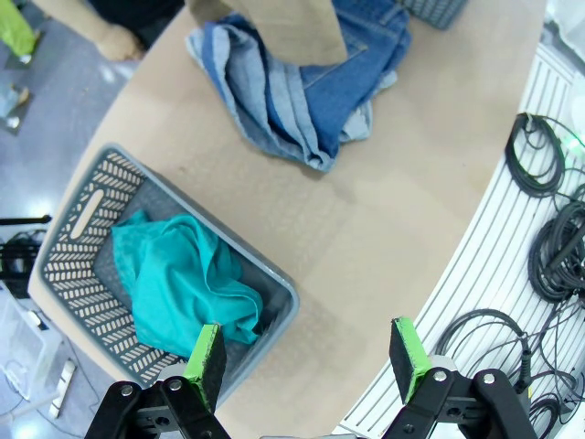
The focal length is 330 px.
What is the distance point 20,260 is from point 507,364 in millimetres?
2219

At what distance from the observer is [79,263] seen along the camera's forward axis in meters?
0.437

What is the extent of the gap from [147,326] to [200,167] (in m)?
0.238

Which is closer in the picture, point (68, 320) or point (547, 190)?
point (68, 320)

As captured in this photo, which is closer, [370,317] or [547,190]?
[370,317]

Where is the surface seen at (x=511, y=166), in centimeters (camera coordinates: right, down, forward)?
(45.0, -11.0, 57.1)

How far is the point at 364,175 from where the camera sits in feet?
1.500

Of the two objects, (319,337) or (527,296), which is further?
(527,296)

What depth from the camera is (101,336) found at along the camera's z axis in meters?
0.363

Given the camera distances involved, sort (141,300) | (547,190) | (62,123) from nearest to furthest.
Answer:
1. (141,300)
2. (547,190)
3. (62,123)

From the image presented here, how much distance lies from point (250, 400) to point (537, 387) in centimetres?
66.0

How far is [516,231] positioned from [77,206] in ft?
2.533

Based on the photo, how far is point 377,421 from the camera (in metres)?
0.577

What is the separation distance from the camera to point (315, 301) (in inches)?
17.94

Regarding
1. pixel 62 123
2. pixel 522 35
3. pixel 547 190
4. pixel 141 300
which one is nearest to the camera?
pixel 141 300

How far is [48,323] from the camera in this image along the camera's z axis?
1.406 metres

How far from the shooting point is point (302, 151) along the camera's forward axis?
42.5 centimetres

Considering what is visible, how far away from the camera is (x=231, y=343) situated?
45.2 centimetres

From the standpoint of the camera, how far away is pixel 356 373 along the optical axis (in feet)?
1.464

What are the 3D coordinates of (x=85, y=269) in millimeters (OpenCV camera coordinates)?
(-329, 78, 454)

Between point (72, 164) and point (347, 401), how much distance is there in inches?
65.52

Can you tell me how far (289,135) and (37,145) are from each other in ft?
5.966

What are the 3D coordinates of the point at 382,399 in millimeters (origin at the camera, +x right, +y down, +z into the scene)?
(180, 356, 578)
